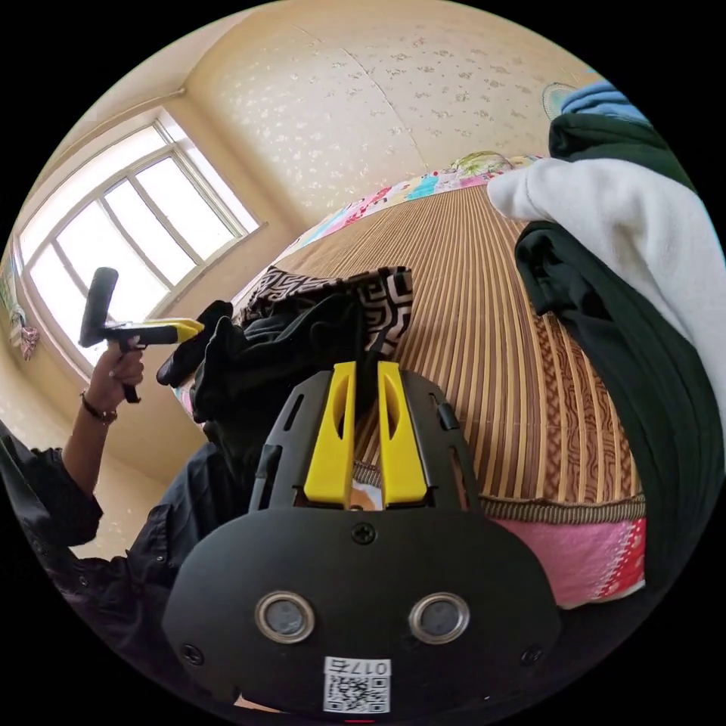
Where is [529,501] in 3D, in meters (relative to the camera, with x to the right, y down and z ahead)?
(0.087, 0.067, 0.076)

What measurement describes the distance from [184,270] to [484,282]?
2.04 meters

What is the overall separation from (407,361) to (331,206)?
1.89m

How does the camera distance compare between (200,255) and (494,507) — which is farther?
(200,255)

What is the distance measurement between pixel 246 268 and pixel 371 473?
1.88 metres

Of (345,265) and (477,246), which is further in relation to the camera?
(345,265)

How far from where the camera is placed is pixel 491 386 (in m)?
0.13

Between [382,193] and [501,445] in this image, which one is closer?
[501,445]

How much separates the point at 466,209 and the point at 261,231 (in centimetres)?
184.4

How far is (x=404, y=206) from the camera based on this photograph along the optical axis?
60.0 centimetres

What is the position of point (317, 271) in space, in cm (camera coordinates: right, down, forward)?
(-11.9, -26.4, 52.0)

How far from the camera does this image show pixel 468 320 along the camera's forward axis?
176 mm

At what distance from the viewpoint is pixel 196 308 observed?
3.957 feet

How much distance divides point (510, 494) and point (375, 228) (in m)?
0.66

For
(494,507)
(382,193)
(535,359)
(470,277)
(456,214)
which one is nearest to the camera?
(494,507)

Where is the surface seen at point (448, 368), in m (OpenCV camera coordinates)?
(0.067, -0.001, 0.156)

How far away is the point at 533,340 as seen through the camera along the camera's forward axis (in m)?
0.13

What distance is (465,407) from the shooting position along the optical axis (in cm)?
13.0

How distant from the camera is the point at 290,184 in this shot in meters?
1.36

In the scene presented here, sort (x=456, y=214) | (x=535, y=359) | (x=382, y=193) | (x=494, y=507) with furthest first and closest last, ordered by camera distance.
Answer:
(x=382, y=193), (x=456, y=214), (x=535, y=359), (x=494, y=507)

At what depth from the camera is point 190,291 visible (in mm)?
1162

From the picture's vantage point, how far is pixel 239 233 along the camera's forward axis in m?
1.54

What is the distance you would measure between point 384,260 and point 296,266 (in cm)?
49.5
